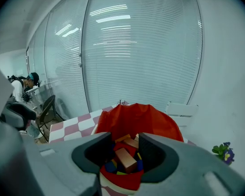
- the tan block at <126, 160> distance from viewpoint (centimetres): 12.3
- the point at <155, 101> distance from viewpoint (centimetres): 56.9
- the point at <101, 58> distance from viewpoint (centimetres): 55.3
- the point at <148, 156> distance from viewpoint (centimetres): 6.5
- the point at <101, 94> distance from viewpoint (centimetres): 70.5
- the point at <65, 107> distance from viewpoint (centimetres): 103.3
- the point at <78, 106> z-depth (centimetres): 88.2
- the point at <114, 117> distance from viewpoint (centimetres): 15.9
